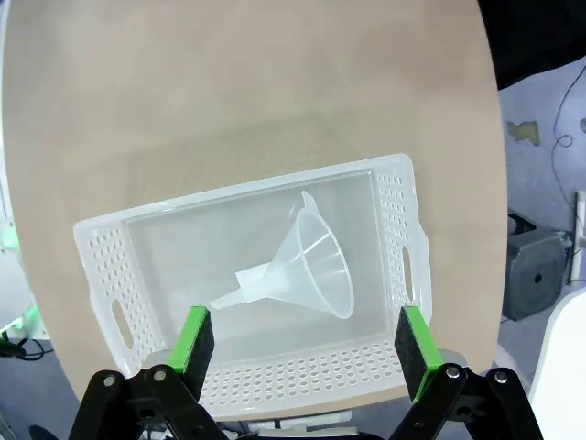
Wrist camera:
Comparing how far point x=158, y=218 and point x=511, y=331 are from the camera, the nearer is point x=158, y=218.
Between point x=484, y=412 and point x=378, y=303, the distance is 0.259 metres.
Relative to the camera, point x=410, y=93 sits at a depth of 0.303 metres.
